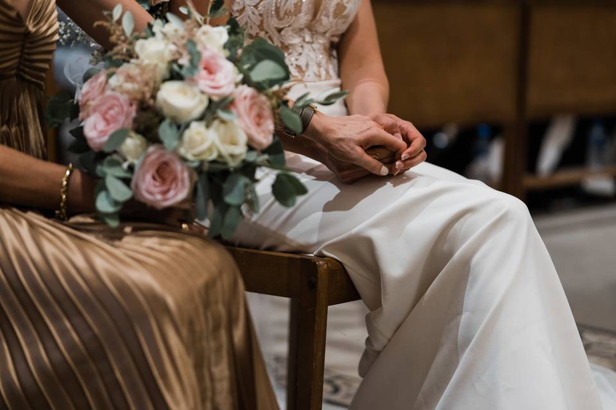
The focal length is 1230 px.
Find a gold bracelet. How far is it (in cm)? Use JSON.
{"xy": [64, 193], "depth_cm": 139.6}
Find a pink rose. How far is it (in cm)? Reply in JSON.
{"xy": [161, 179], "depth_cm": 130.5}
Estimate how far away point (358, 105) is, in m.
1.77
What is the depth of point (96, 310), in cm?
129.3
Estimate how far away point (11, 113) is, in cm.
149.4
